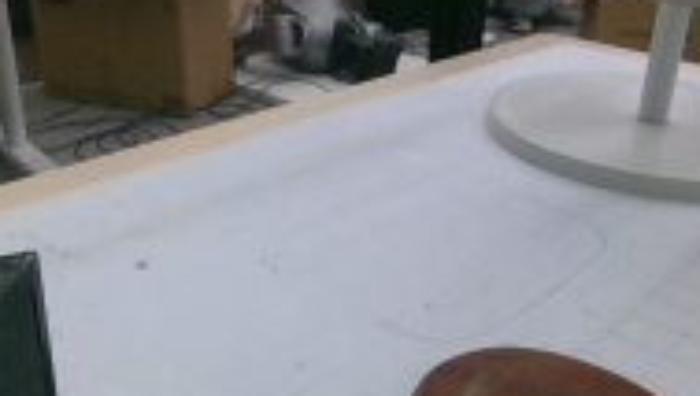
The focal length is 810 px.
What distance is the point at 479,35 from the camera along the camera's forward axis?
1.642 m

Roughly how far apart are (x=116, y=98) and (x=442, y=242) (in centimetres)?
220.5

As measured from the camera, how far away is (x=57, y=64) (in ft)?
8.051

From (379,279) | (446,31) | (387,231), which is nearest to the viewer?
(379,279)

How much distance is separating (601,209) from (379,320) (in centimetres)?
16.5

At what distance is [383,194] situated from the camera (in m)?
0.430

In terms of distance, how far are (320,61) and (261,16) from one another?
261mm

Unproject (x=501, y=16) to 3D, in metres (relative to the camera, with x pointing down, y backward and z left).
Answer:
(-0.812, -3.659, -0.684)

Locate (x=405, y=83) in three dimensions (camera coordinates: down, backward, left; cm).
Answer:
(-8.6, -61.4, -4.2)

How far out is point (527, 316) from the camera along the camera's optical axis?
1.071ft

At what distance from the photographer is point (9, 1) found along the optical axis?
2.441 m

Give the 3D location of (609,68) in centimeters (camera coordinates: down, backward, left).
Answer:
(-10.8, -67.8, -21.7)

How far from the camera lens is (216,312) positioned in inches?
12.66

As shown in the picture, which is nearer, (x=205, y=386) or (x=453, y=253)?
(x=205, y=386)

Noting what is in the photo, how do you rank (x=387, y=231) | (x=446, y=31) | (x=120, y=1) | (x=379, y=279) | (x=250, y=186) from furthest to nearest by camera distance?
(x=120, y=1) > (x=446, y=31) > (x=250, y=186) > (x=387, y=231) > (x=379, y=279)

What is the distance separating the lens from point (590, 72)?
0.669m

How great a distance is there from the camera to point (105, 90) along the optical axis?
2.435 m

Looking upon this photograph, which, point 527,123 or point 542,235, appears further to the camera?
point 527,123

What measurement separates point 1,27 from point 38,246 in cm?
165.7

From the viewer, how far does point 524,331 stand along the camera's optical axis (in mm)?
315

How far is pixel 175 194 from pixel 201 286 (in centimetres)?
9.7

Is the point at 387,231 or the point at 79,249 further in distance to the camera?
the point at 387,231

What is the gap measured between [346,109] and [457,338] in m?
0.273
